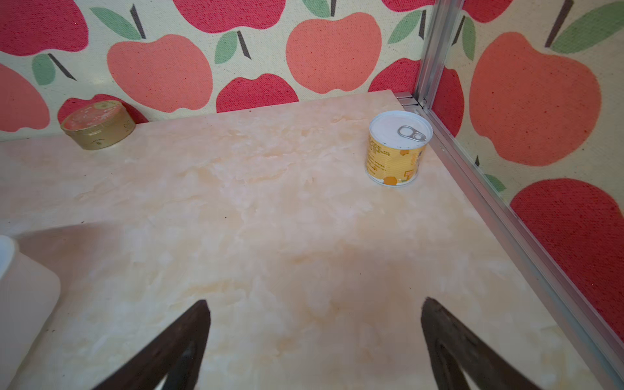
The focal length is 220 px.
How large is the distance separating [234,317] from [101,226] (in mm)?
231

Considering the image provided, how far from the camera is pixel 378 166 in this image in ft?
0.935

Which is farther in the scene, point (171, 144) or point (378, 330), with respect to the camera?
point (171, 144)

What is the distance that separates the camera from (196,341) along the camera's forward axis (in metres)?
0.087

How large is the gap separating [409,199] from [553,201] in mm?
170

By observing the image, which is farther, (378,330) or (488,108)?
(488,108)

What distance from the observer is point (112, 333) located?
203mm

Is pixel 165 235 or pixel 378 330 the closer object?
pixel 378 330

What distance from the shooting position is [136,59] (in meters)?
0.413

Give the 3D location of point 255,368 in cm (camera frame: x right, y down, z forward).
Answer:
(-4.8, 13.9, 18.0)

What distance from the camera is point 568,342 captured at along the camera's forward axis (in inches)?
6.92

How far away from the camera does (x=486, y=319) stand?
0.190 metres

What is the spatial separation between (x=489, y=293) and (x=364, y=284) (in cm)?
11.4

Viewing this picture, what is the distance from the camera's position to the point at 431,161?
12.73 inches

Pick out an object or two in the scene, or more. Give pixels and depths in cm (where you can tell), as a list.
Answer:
- yellow can [398,148]: 25.6 cm
- gold tin [97,124]: 38.3 cm
- tray [23,297]

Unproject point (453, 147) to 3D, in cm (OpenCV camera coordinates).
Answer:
(25.0, -6.7, 38.8)

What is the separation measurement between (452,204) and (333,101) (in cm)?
29.0

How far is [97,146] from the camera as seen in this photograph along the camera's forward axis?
1.319ft
